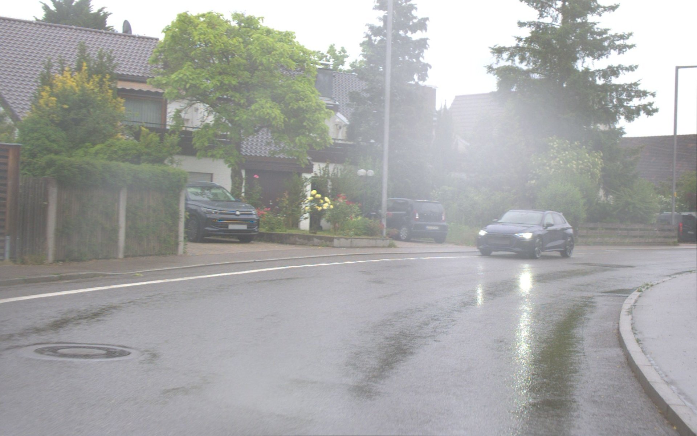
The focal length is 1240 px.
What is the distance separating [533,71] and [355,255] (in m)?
30.1

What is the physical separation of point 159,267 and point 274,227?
12982mm

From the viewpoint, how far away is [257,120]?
38.5 metres

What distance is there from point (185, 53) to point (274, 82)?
3.17 metres

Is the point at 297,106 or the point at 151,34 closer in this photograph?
the point at 297,106

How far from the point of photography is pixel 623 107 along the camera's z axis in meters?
58.6

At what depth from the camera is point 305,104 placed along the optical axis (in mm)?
37925

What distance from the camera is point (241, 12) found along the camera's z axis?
40069mm

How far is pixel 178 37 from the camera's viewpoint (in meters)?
41.0

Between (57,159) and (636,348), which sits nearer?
(636,348)

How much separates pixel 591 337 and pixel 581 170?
38213mm

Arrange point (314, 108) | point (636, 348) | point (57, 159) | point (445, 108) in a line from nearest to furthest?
point (636, 348) < point (57, 159) < point (314, 108) < point (445, 108)

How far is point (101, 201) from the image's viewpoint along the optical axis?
2415cm

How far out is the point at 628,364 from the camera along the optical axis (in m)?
12.0

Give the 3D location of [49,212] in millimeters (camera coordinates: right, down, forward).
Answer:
(-5429, -19, 22747)

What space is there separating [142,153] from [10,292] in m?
11.5

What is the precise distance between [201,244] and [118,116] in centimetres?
384

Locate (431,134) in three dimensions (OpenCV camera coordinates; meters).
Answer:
(3.41, -3.15, 50.00)

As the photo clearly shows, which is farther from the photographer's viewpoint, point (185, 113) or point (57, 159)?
point (185, 113)

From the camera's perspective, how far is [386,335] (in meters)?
13.4

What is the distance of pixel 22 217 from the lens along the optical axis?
21.7 m

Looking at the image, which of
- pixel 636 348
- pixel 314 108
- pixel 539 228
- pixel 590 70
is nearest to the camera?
pixel 636 348

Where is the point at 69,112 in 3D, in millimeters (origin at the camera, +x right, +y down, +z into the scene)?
(-6661, -2428, 29927)
